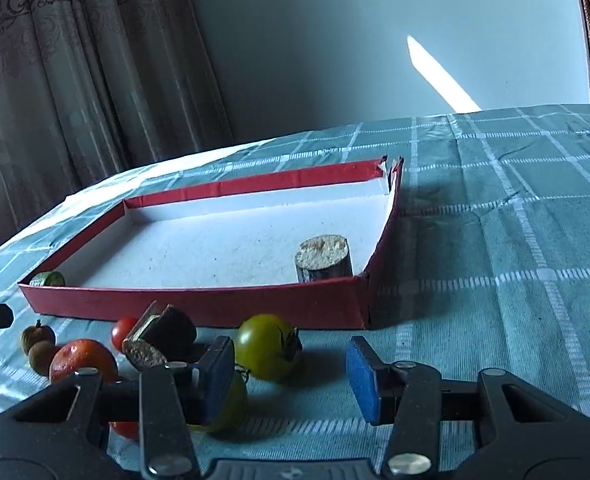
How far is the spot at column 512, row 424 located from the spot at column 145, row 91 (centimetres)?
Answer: 132.2 cm
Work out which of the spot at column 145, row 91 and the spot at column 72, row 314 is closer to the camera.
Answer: The spot at column 72, row 314
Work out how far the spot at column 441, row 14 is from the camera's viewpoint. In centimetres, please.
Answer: 92.7 cm
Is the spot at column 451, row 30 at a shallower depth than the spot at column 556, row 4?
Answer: No
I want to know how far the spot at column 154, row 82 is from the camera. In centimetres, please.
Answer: 122.8 cm
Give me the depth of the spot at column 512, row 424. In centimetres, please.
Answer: 6.2 cm
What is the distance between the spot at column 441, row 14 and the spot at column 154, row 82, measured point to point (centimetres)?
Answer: 91.3 cm
